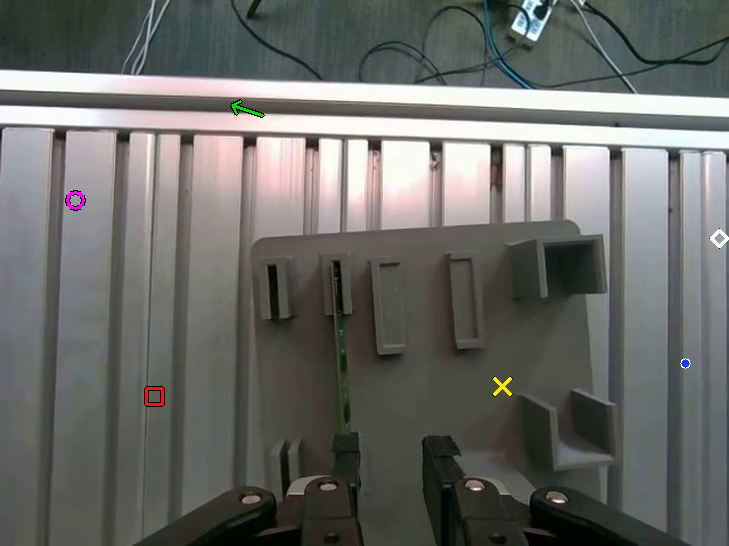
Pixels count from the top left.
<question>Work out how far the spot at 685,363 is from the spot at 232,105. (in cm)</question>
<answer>33.7 cm.</answer>
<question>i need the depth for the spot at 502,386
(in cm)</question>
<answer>27.9 cm.</answer>
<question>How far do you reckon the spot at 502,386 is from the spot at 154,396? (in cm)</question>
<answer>21.6 cm.</answer>
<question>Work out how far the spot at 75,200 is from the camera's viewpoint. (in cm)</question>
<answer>28.1 cm.</answer>
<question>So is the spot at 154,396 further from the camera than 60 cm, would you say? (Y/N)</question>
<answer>N.</answer>
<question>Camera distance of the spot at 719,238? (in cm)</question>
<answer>29.6 cm.</answer>
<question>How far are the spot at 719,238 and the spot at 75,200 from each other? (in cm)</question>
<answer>41.8 cm.</answer>
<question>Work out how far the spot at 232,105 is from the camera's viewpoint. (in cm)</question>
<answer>28.8 cm.</answer>
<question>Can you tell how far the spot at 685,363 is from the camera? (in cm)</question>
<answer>29.1 cm.</answer>
